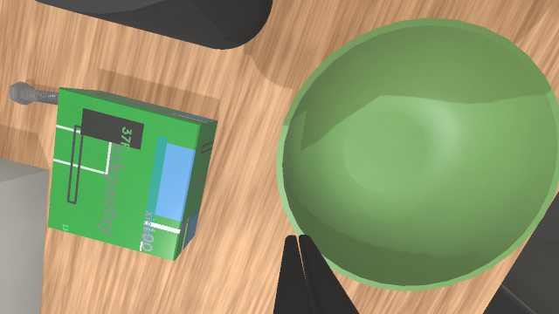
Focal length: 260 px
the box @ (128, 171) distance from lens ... 6 in
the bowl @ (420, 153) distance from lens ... 6 in
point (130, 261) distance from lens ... 8 in
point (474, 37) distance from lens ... 5 in
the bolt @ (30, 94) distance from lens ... 7 in
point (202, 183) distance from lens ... 7 in
